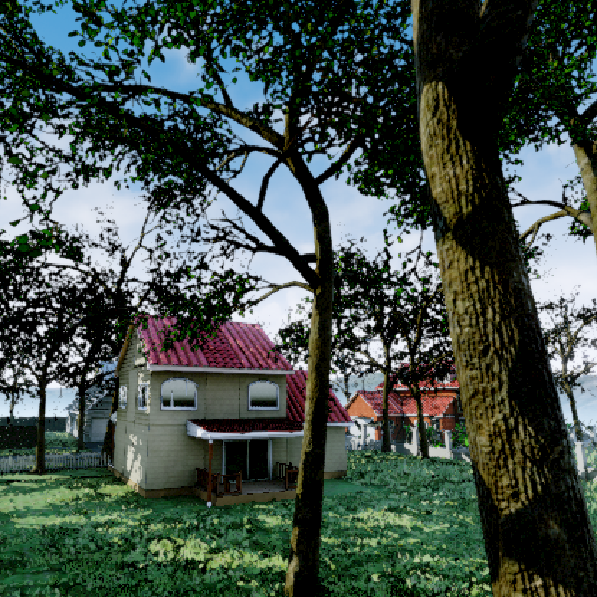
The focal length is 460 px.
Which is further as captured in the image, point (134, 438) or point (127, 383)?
point (127, 383)

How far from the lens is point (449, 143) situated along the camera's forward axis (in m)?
4.71

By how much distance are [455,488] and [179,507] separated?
14563 mm

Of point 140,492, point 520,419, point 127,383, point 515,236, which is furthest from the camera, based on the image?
point 127,383

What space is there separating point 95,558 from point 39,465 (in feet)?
58.0

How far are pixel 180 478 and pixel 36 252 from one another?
19.8 meters

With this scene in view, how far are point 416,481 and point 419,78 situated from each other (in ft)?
86.3

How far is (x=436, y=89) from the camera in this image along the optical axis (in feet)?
15.9

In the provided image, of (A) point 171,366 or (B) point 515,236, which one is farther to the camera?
(A) point 171,366

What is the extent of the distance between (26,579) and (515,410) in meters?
13.4

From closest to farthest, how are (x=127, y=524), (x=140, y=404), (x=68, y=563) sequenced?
(x=68, y=563) < (x=127, y=524) < (x=140, y=404)

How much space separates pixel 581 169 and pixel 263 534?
2122 centimetres

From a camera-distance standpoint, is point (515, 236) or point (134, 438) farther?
point (134, 438)

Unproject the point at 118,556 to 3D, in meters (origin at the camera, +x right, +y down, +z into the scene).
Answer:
(-5.44, 7.69, 13.44)

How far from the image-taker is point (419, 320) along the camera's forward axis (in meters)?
37.4

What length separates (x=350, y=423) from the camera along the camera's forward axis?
1177 inches

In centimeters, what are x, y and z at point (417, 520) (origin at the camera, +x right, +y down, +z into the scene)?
(452, 863, 1894)

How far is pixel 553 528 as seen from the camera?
4.04m

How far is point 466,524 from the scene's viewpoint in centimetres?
1909

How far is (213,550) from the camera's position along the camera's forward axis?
14495 mm

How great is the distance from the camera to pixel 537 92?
57.0 feet

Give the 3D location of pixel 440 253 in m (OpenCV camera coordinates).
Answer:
(1.40, -0.46, 4.82)

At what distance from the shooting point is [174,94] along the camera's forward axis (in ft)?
54.0
